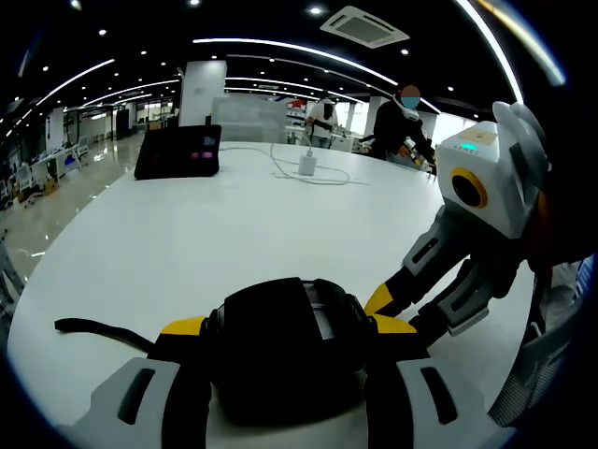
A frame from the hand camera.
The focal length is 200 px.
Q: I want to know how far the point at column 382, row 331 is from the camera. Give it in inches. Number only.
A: 3.1
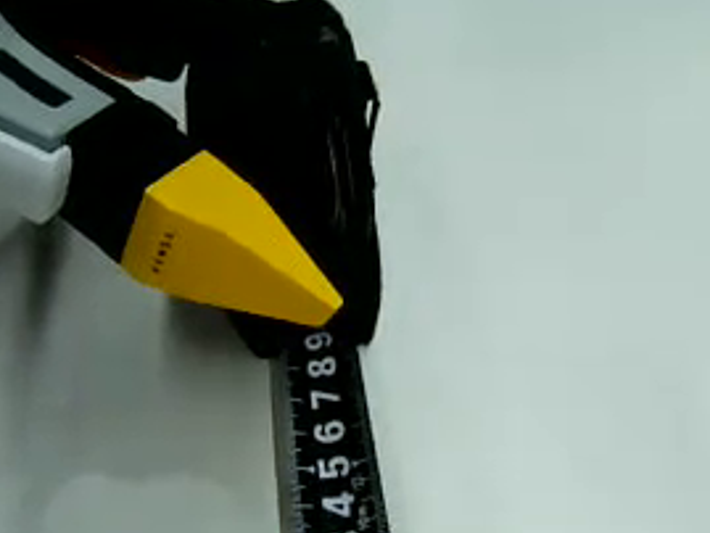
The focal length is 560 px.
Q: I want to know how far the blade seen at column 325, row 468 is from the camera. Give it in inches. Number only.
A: 4.7
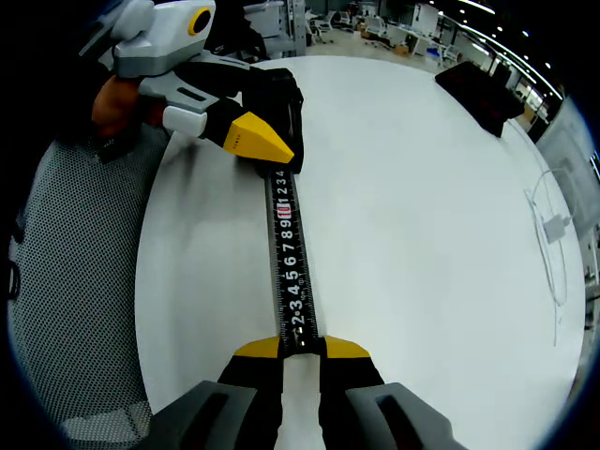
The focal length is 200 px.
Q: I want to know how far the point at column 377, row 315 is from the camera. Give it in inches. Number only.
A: 5.1
